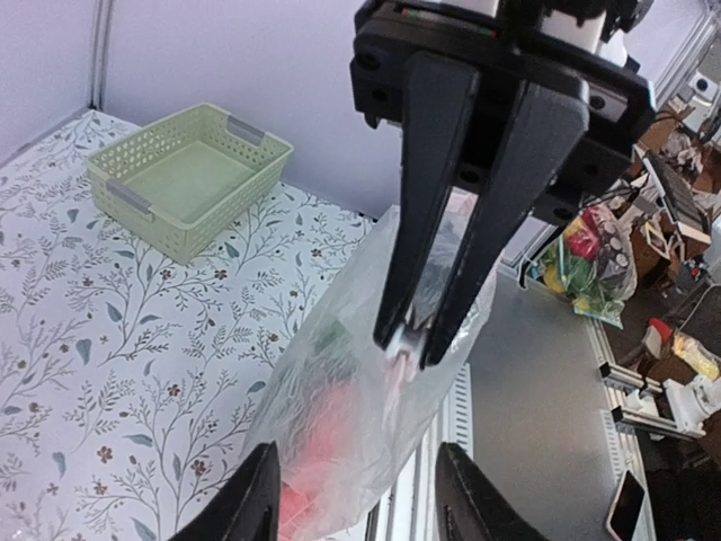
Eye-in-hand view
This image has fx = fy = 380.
I need the depth offset of the spot at pixel column 139, row 160 relative to the spot at pixel column 81, row 238, please. Use millimetres.
109 millimetres
Which is farther out, the spot at pixel column 577, row 126 or the spot at pixel column 115, row 486?
the spot at pixel column 115, row 486
What is the range offset of the spot at pixel column 117, row 510 behind the spot at pixel column 513, row 116 (millimetres)?
172 millimetres
Tell me the distance from the viewpoint to the spot at pixel column 509, row 118. Use millimetres.
87 millimetres
how far away is the spot at pixel column 139, row 160 from the spot at pixel column 117, row 510
Use millimetres.
506 millimetres
